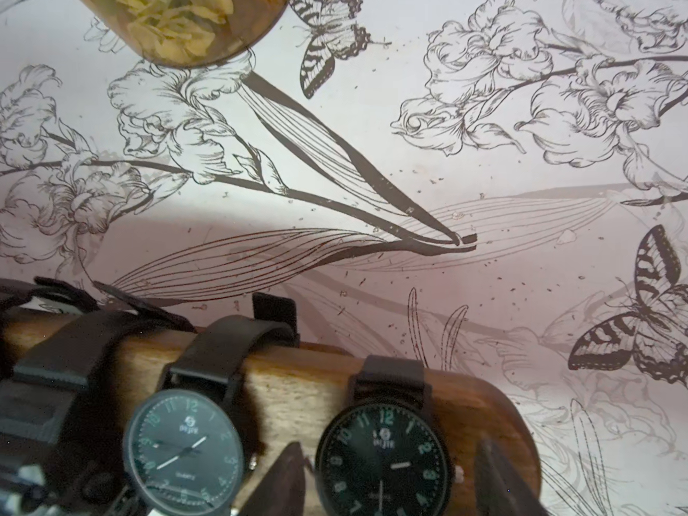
> Should you shift left or right to be lined up with the black watch at <38, 484>?
Left
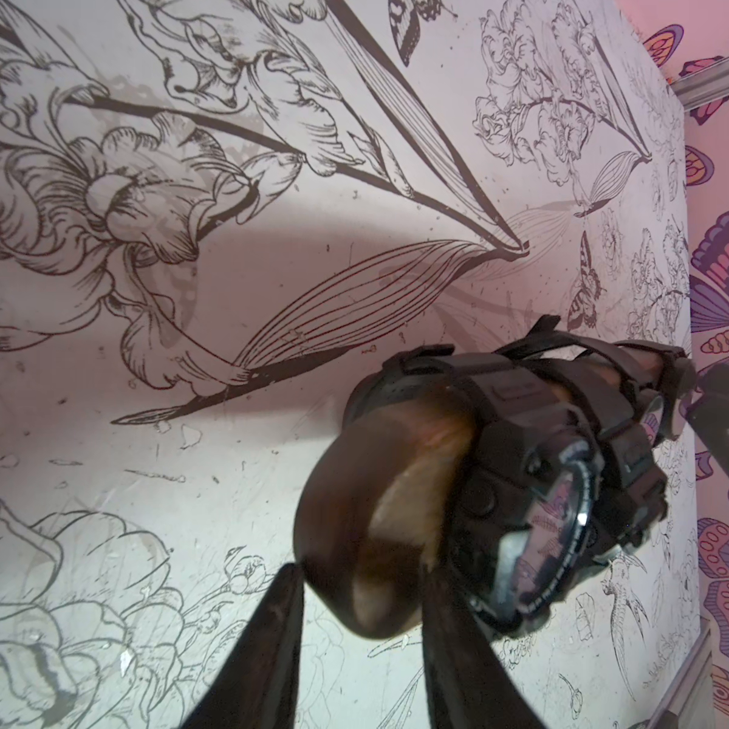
> Should you shift left or right to be lined up with the chunky black watch at <558, 497>?
Right
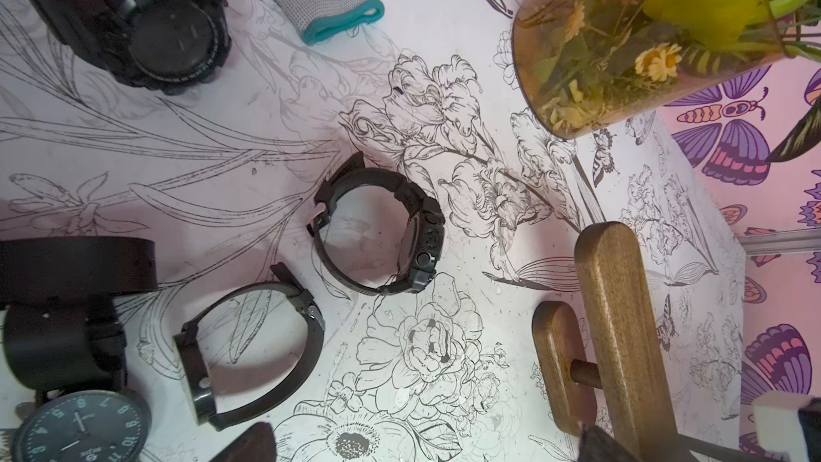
> Should you shift left or right to be lined up with the black watch at <351, 176>?
Left
